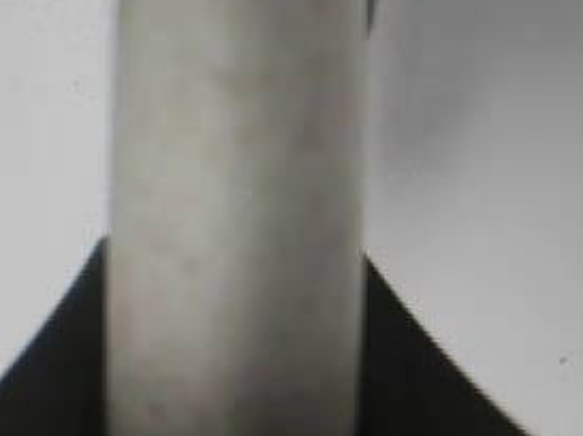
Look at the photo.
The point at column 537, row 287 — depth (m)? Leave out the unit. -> 0.25
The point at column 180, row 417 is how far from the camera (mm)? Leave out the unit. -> 87
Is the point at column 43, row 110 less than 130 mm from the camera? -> No
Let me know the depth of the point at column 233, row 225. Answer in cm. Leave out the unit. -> 8
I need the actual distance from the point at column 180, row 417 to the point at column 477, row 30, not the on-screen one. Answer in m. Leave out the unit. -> 0.15
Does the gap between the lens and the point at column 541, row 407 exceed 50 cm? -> No
